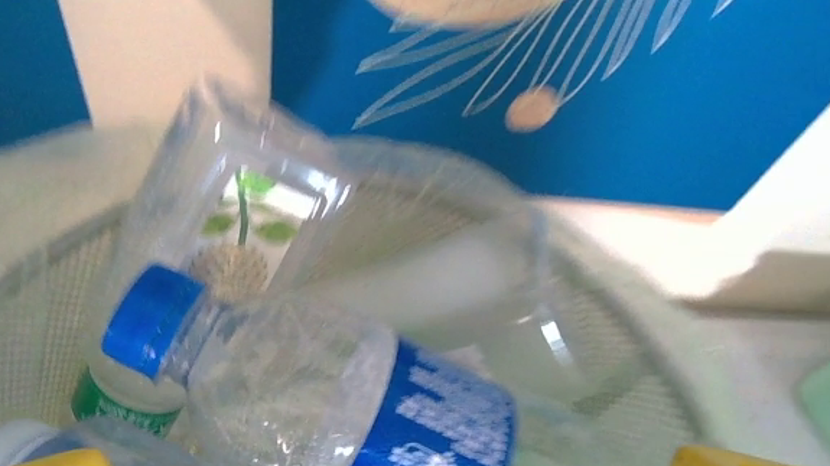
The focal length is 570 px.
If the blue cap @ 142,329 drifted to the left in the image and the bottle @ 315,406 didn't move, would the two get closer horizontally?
no

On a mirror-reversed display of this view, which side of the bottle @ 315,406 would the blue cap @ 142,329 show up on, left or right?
right

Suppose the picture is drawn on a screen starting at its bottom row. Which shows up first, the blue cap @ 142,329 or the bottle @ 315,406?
the bottle

